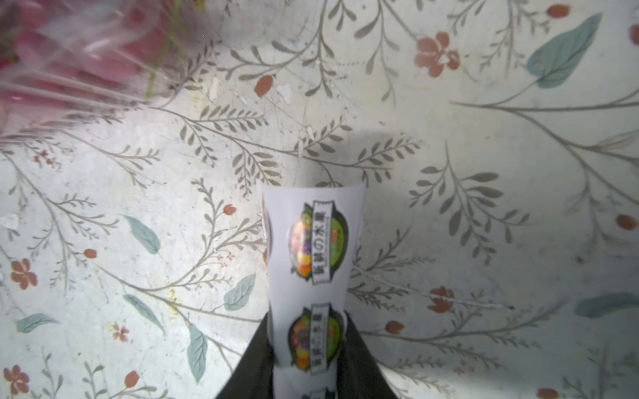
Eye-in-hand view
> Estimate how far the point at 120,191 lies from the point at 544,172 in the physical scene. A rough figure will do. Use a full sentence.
From the point at 544,172 to the point at 120,191 it is 8 inches.
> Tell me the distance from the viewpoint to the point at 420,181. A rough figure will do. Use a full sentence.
From the look of it, the point at 420,181 is 4 inches from the camera.
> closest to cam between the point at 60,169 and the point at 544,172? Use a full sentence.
Looking at the point at 60,169 and the point at 544,172, the camera sits closer to the point at 544,172.
